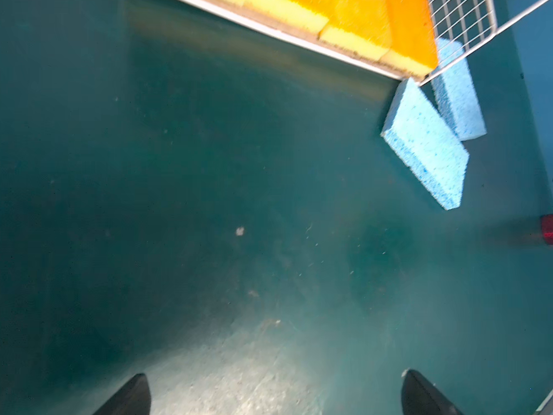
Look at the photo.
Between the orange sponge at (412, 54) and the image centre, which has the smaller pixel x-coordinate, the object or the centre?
The centre.
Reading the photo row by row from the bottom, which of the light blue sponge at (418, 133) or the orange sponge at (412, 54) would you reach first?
The light blue sponge.
